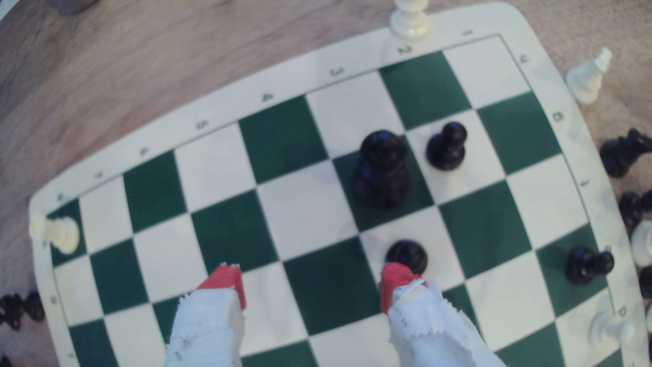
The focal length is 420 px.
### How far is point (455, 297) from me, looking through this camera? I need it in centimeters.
17.4 centimeters.

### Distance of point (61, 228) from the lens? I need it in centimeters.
18.4 centimeters.

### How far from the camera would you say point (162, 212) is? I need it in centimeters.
19.5 centimeters.

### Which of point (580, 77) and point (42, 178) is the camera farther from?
Point (42, 178).

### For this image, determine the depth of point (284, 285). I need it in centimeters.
18.2 centimeters.

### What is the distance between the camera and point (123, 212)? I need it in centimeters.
19.7 centimeters.

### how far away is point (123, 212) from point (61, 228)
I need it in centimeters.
4.4 centimeters.

